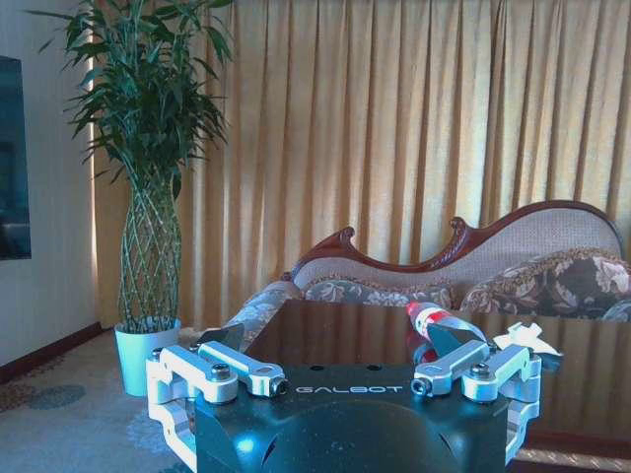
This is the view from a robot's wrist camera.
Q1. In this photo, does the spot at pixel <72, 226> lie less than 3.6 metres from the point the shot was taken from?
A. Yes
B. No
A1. A. Yes

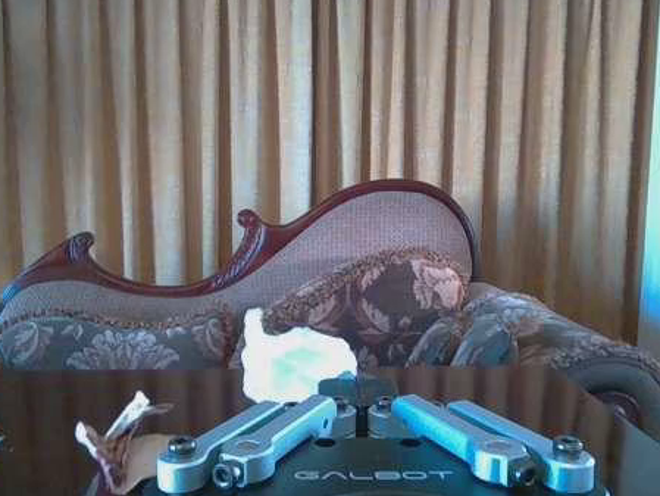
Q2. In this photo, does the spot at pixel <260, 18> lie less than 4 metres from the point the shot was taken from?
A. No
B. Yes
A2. B. Yes

